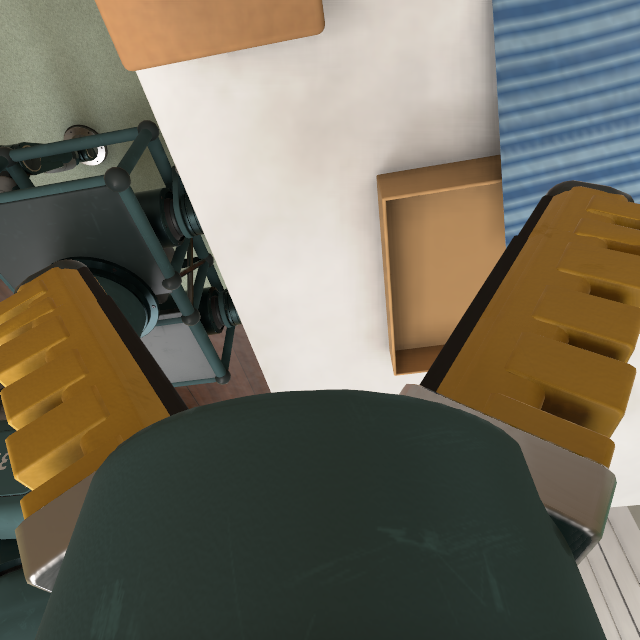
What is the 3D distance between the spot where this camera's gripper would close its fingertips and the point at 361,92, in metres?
0.238

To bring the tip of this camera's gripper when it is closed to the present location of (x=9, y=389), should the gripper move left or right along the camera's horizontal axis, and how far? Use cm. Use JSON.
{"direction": "left", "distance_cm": 5.5}

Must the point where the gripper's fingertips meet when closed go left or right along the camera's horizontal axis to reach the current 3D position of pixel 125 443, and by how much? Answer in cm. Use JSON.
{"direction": "left", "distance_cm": 2.2}

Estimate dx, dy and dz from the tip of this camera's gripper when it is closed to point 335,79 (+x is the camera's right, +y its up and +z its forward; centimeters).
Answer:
(1.3, 15.2, 17.9)

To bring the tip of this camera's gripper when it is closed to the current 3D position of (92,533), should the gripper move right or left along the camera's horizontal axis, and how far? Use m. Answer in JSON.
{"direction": "left", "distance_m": 0.022}

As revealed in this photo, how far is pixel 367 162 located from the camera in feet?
1.112

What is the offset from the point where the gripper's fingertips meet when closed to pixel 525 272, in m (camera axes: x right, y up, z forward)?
(0.040, -0.005, -0.038)

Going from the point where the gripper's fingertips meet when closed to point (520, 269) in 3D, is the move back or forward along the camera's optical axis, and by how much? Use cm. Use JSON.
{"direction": "back", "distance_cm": 3.6}

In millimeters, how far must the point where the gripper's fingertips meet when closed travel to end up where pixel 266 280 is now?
309

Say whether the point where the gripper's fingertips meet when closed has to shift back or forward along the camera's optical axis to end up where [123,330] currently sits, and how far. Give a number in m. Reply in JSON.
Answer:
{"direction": "back", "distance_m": 0.027}

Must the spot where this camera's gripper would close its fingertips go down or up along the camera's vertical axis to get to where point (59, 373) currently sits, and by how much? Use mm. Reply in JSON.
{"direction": "down", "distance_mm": 24}

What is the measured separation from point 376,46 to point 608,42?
138 millimetres

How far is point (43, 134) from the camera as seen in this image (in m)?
1.029

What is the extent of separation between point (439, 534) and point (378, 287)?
1.312 feet

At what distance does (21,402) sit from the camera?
76mm

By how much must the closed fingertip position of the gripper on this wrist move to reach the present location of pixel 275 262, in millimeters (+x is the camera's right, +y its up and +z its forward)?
(-40, 41, 289)

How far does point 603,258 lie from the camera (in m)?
0.078

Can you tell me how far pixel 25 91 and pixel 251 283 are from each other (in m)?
0.927

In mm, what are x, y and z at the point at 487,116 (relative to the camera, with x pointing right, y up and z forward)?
(123, 149, 316)

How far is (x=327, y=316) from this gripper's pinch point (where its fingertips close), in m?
0.342
